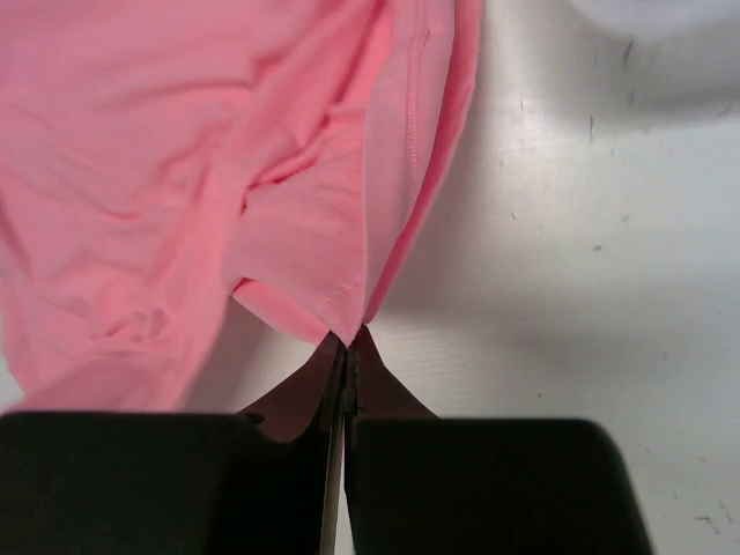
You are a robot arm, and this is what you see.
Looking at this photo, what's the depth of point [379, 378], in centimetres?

Close to 9.7 cm.

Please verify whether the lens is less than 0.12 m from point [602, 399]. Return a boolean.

False

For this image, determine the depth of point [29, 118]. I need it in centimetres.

About 37.1 cm from the camera.

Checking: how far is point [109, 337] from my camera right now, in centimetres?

Its depth is about 37.3 cm.

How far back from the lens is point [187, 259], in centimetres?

Estimated at 34.1 cm.

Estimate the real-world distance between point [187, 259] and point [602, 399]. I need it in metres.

Somewhere around 0.302 m.

